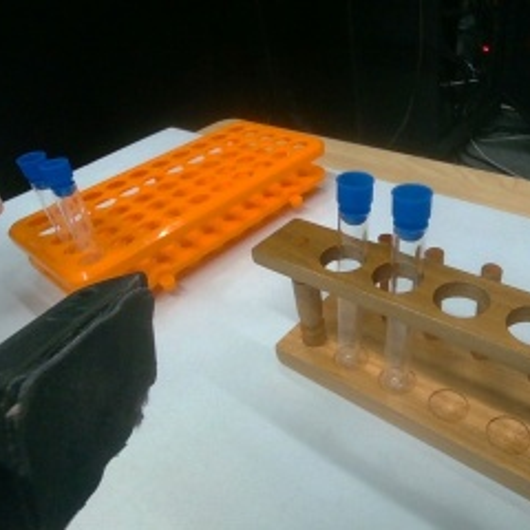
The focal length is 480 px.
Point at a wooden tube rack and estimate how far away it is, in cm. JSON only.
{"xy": [511, 403], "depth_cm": 23.4}
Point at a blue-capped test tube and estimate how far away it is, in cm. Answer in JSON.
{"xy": [411, 193], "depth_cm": 18.9}
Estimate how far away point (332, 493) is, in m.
0.224
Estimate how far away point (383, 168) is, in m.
0.526
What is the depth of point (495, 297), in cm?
19.3
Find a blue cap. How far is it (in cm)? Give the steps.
Position in the image: (356, 182)
Endpoints: (355, 173), (355, 224)
Size in pixels = 224 - 173 = 51 px
Physical size ≈ 2.2 cm
Distance from the camera = focal length × physical size / size in pixels = 480 × 2.2 / 51 = 20.7 cm
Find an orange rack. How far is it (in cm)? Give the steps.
Position in the image: (177, 206)
Endpoints: (50, 275), (321, 150)
Size in pixels = √((321 - 50)² + (275 - 150)²) = 298 px
Physical size ≈ 23.5 cm
Distance from the camera = focal length × physical size / size in pixels = 480 × 23.5 / 298 = 37.9 cm
